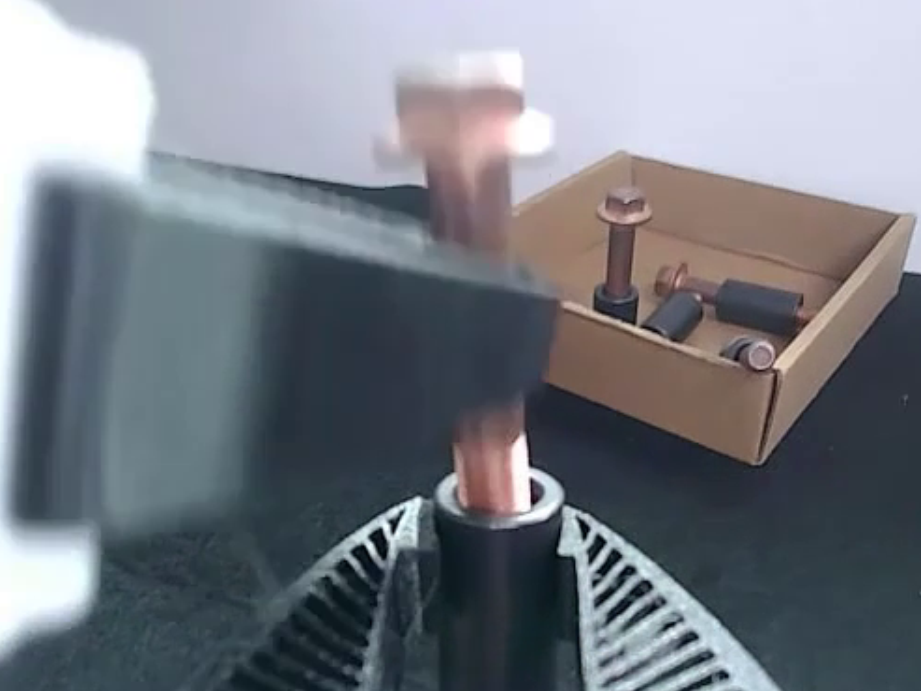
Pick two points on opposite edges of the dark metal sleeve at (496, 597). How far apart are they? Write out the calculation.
Real size ≈ 1.8 cm
Edge pixels: (439, 597), (557, 597)
Size in the image = 557 − 439 = 118 px
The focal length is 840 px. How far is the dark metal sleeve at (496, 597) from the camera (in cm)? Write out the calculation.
Depth = focal length × real size ÷ size in the image = 840 × 1.8 ÷ 118 = 12.8 cm
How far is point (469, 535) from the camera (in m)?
0.120
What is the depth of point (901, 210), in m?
0.412
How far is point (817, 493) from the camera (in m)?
0.290
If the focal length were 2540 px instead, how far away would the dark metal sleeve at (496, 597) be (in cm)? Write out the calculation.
Depth = focal length × real size ÷ size in the image = 2540 × 1.8 ÷ 118 = 38.7 cm
